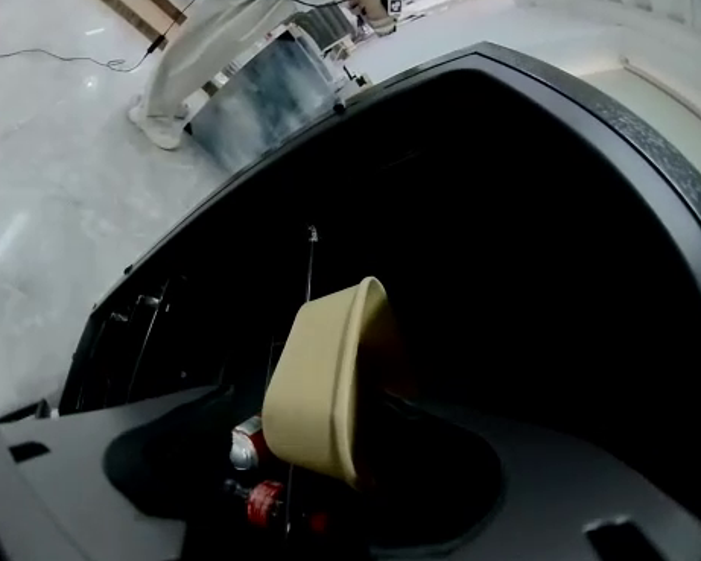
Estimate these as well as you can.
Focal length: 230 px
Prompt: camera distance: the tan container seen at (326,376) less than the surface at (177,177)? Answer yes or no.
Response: Yes.

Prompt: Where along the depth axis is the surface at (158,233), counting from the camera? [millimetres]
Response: 777 millimetres.

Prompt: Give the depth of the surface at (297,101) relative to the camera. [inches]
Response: 38.7 inches.

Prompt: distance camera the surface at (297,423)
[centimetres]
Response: 8.0 centimetres.

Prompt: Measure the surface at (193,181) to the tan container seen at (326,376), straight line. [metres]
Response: 1.359 metres.

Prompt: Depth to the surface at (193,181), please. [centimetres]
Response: 99.9 centimetres.

